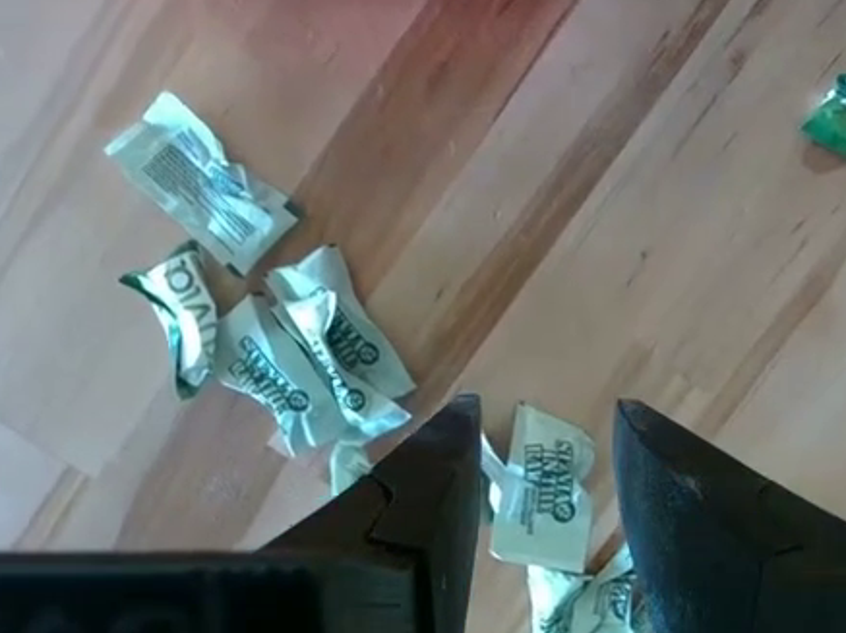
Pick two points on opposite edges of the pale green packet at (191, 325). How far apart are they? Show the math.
True size ~ 4.0 cm
Endpoints: (160, 264), (212, 367)
Apparent size = sqrt((212 - 160)**2 + (367 - 264)**2) = 115 px
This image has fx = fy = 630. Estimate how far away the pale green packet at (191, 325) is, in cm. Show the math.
Distance = focal length * true size / apparent size = 630 * 4.0 / 115 = 21.9 cm
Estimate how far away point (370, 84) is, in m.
0.22
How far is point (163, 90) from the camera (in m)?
0.22
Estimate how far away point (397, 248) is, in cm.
23.0
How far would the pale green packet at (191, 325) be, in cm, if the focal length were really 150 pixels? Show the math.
Distance = focal length * true size / apparent size = 150 * 4.0 / 115 = 5.2 cm
